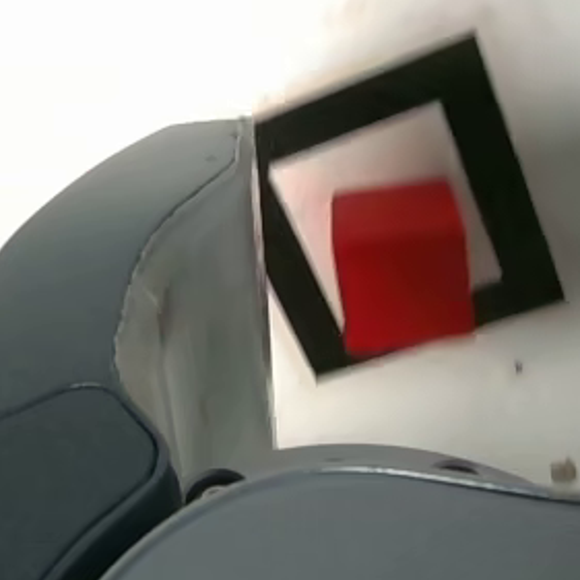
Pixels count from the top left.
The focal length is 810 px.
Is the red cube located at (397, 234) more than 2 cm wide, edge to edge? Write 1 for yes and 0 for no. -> 1
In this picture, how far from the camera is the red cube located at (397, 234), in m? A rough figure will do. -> It's about 0.24 m away.
